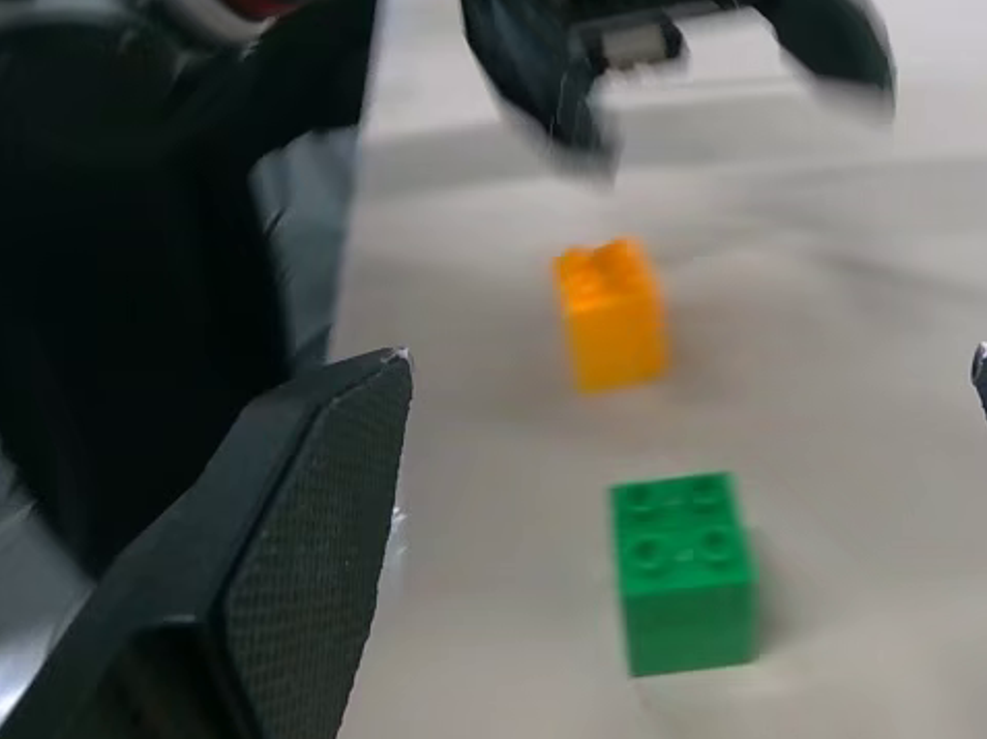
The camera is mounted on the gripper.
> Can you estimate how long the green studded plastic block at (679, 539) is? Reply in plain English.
0.043 m end to end.
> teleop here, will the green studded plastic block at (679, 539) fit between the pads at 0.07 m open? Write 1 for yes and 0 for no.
1
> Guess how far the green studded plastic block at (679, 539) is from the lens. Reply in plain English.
The camera is 0.182 m from the green studded plastic block at (679, 539).
